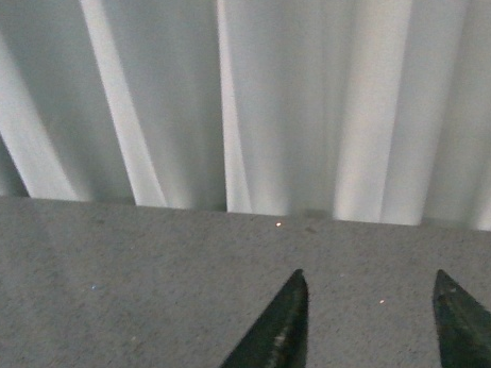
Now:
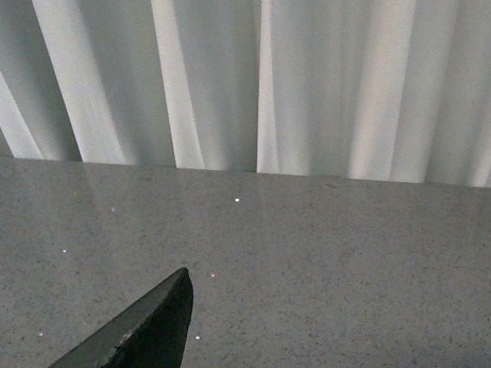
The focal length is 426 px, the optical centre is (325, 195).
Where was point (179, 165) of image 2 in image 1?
[138, 203]
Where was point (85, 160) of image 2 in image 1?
[33, 195]
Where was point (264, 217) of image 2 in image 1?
[228, 275]
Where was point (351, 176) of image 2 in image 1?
[335, 217]
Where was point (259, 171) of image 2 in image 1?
[230, 211]
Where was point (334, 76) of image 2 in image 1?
[313, 103]
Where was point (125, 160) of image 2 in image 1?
[77, 195]
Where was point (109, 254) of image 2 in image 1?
[35, 331]
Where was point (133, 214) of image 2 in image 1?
[74, 271]
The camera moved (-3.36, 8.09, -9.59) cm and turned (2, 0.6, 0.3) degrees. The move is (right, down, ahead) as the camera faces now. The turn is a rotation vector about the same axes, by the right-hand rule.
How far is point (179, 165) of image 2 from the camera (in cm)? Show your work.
Match in image 1: (138, 203)
Lens distortion: small
Without the rotation = (138, 203) rotated by (-2, -0.6, -0.3) degrees = (132, 219)
Parallax in y = 219 − 165 = 54 px
Pixels from centre = 219 − 195 = 24 px
Depth = (focal length × move down − pixels from centre × move ahead) ÷ parallax = (426 × 8.09 − 24 × (-9.59)) ÷ 54 = (3446.34 − (-230.16)) ÷ 54 = 3676.5 ÷ 54 = 68.1 cm
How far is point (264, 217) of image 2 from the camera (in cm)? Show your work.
Match in image 1: (228, 275)
Lens distortion: small
Without the rotation = (228, 275) rotated by (-2, -0.6, -0.3) degrees = (223, 291)
Parallax in y = 291 − 217 = 74 px
Pixels from centre = 291 − 195 = 96 px
Depth = (focal length × move down − pixels from centre × move ahead) ÷ parallax = (426 × 8.09 − 96 × (-9.59)) ÷ 74 = (3446.34 − (-920.64)) ÷ 74 = 4366.98 ÷ 74 = 59.0 cm
